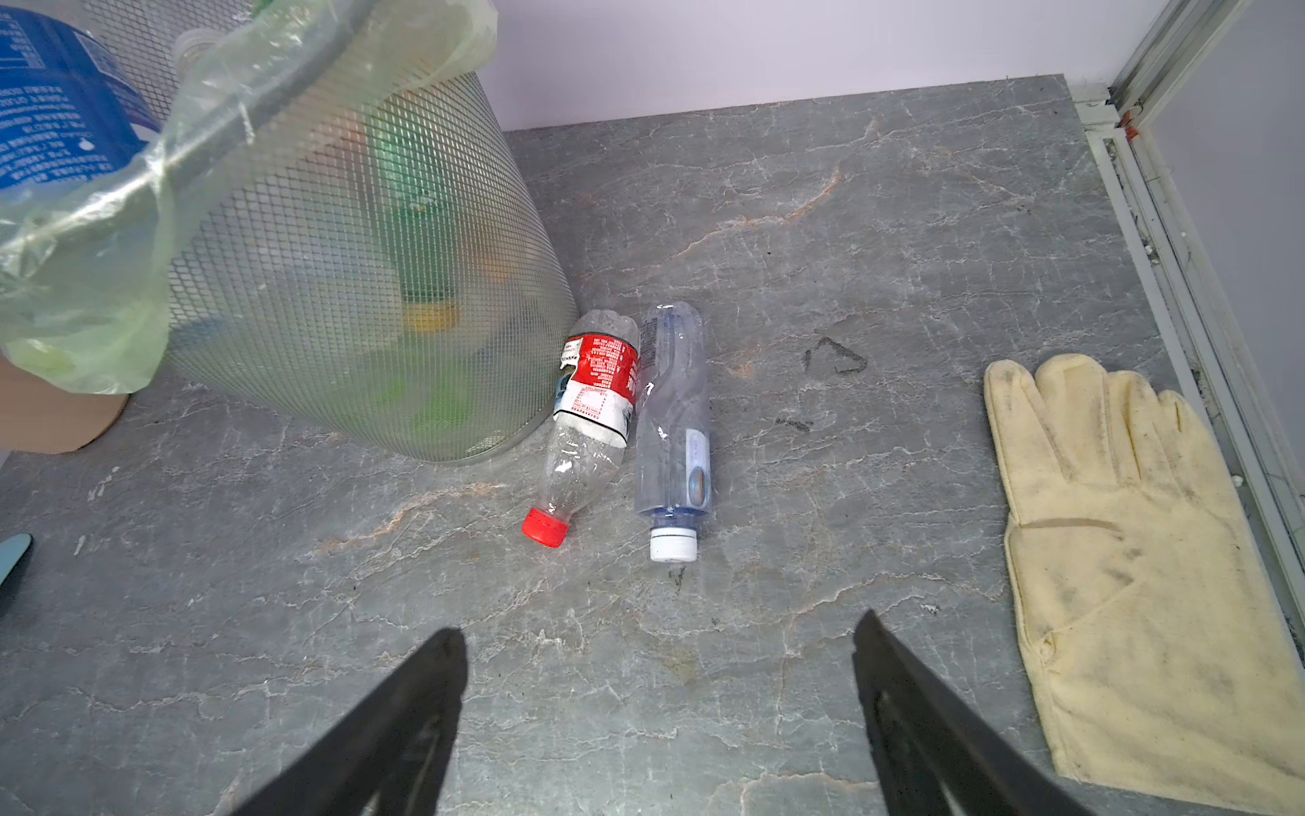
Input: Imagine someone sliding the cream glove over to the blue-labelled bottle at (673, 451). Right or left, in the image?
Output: left
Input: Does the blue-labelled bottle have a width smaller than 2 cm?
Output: no
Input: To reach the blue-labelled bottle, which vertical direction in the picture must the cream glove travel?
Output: up
